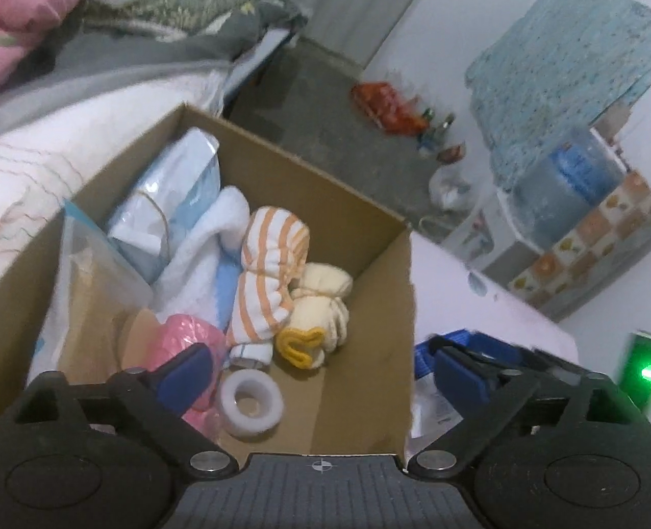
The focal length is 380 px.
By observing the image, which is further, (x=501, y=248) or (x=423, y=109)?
(x=423, y=109)

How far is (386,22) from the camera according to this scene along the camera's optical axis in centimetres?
220.8

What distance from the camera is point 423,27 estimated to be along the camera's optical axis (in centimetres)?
206.2

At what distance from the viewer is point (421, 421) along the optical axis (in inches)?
11.61

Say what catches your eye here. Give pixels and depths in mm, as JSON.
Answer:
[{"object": "striped sock roll", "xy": [267, 275], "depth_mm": 281}]

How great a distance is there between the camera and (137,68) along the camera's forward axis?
31.8cm

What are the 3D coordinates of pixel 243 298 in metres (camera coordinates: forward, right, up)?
(0.274, -0.060, -0.024)

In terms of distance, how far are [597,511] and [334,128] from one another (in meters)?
1.739

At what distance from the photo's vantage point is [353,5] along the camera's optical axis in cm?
214.7

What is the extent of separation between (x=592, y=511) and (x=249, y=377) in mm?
237

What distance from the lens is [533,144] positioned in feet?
4.759

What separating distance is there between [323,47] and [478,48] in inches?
41.92

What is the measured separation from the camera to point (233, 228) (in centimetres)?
29.2

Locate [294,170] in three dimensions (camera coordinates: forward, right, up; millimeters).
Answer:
(296, -24, 74)

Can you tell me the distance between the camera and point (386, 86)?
6.415 ft

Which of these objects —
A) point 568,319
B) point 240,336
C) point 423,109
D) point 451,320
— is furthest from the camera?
point 423,109

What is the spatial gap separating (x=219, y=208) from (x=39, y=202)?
137 mm
